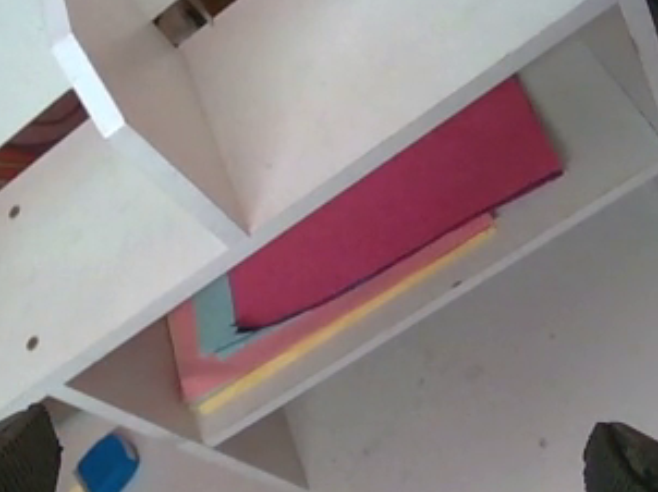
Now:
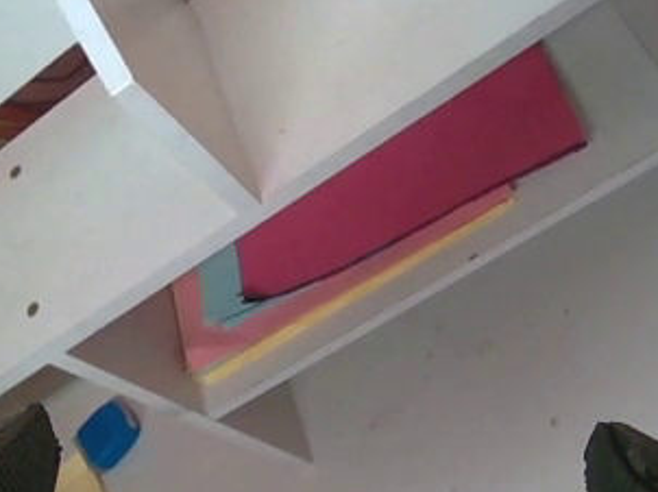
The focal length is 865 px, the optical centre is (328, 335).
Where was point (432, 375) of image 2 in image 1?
[423, 400]
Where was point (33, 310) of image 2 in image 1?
[33, 344]
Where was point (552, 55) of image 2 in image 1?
[527, 88]
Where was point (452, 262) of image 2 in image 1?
[437, 289]
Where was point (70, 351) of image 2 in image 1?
[69, 383]
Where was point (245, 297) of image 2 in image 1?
[238, 327]
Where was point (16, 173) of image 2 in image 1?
[15, 212]
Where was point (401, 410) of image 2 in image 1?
[395, 435]
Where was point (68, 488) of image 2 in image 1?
out of view
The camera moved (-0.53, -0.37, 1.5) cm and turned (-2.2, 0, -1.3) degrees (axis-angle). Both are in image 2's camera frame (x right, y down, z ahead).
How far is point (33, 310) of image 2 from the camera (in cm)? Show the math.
Match in image 1: (33, 344)
Lens distortion: small
With the camera's turn undone = (33, 344) rotated by (2.2, 0, 1.3) degrees = (33, 304)
Disparity in y = 304 − 310 = -6 px, too small to triangulate
Depth ≈ 42.6 cm
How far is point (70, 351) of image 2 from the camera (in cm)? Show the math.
Match in image 1: (69, 383)
Lens distortion: small
With the camera's turn undone = (69, 383) rotated by (2.2, 0, 1.3) degrees = (69, 344)
Disparity in y = 344 − 351 = -7 px, too small to triangulate
Depth ≈ 42.6 cm
